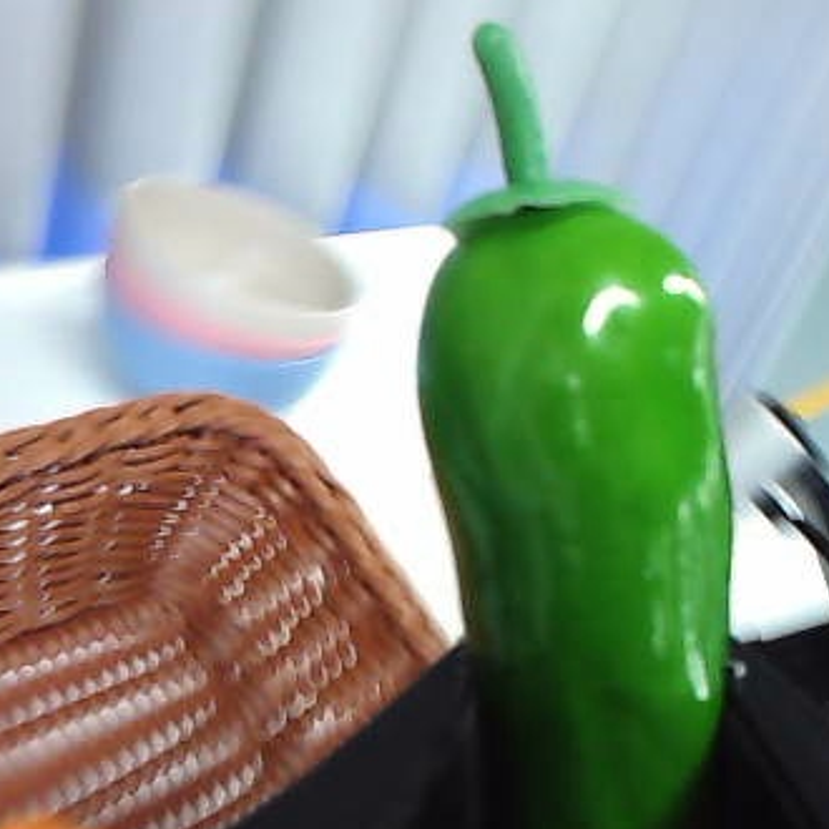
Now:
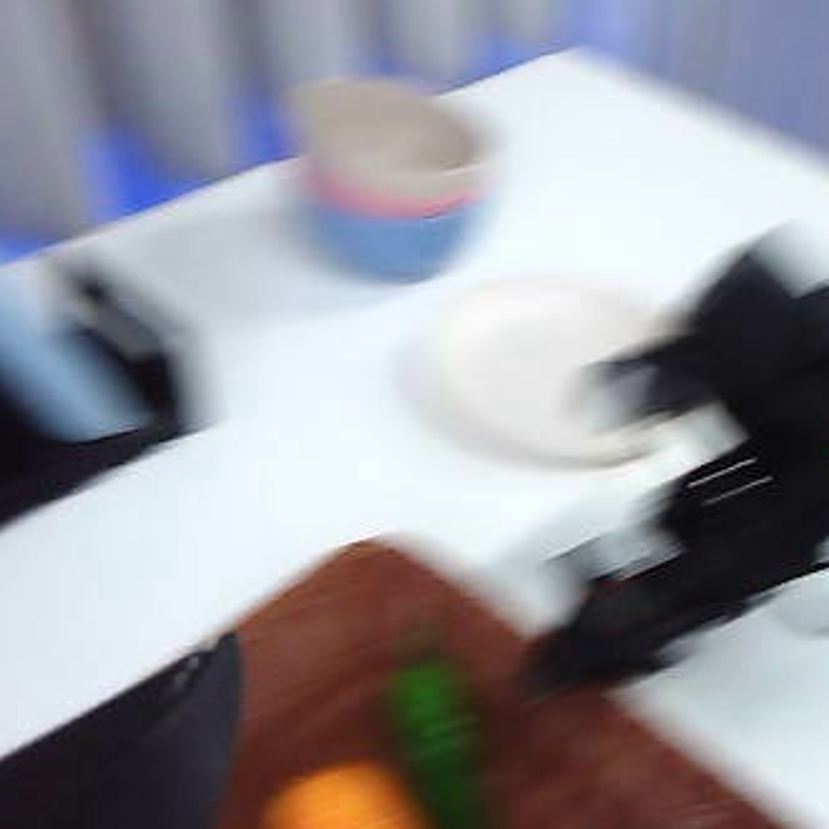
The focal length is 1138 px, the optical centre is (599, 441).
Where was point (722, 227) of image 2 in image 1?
hidden
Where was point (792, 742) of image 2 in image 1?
out of view
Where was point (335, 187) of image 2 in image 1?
[159, 301]
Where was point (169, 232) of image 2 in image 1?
out of view
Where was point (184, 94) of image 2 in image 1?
out of view
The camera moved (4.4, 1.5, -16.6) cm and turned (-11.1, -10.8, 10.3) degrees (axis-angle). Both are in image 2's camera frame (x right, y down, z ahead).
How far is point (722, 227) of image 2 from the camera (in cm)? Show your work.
Match in image 1: hidden, so can't triangulate
Estimated depth ~ 100.2 cm
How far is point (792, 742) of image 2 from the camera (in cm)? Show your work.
Match in image 1: out of view, so can't triangulate
Estimated depth ~ 61.2 cm
